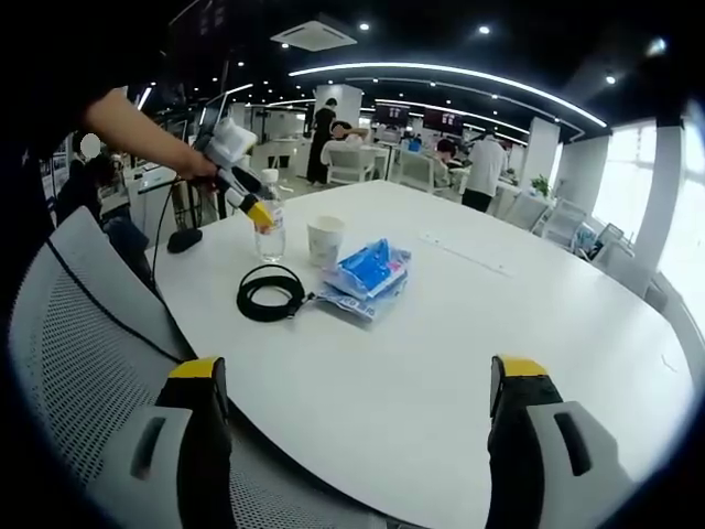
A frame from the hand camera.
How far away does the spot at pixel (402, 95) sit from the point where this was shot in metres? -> 4.78m
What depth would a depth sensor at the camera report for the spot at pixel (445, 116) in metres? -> 2.61m
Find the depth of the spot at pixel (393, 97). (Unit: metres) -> 4.86m
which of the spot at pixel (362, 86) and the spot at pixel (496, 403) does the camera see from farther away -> the spot at pixel (362, 86)
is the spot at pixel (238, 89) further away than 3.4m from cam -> yes
